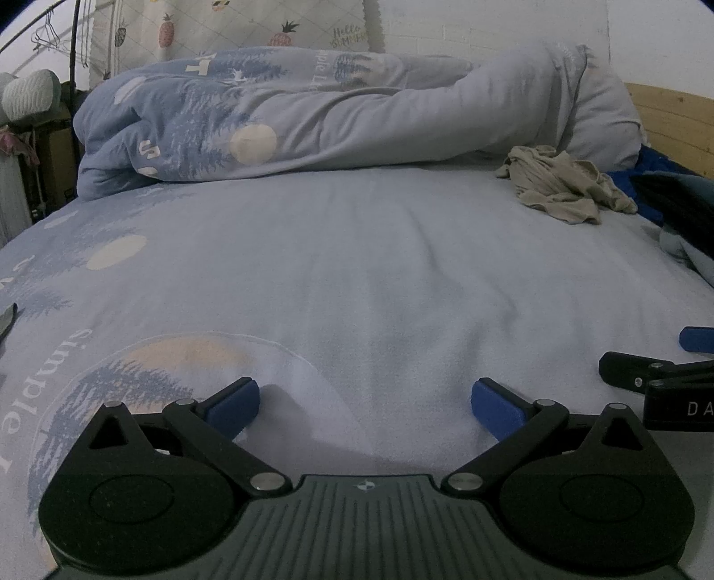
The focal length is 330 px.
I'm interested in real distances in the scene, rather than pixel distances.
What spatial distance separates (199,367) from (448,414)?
0.119 m

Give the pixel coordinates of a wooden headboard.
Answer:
(673, 130)

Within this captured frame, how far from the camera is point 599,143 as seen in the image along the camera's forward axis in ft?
1.904

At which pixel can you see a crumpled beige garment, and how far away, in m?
(563, 184), 0.407 m

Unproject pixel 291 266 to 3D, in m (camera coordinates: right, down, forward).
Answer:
(-0.056, -0.027, 0.232)

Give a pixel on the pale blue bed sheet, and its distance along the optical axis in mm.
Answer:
(357, 277), 216 mm

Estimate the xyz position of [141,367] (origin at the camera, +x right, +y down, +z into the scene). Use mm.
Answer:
(-120, 34, 143)

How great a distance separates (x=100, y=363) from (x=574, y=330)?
0.284 metres

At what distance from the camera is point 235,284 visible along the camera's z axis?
213 mm

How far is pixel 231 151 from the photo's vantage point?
47.8cm

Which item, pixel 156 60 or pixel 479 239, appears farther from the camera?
pixel 156 60

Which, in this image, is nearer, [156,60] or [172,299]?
[172,299]

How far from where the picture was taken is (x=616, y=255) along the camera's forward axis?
27.9cm

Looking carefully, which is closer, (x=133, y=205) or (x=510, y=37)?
(x=133, y=205)

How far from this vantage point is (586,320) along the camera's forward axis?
0.184 meters

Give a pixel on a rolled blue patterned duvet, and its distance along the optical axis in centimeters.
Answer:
(312, 116), 47.7 centimeters

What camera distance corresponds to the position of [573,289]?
0.705ft

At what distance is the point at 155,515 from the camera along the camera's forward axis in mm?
41

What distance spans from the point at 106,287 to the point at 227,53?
2.407 feet

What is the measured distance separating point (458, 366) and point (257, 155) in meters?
0.484

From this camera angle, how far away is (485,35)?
32.45 inches
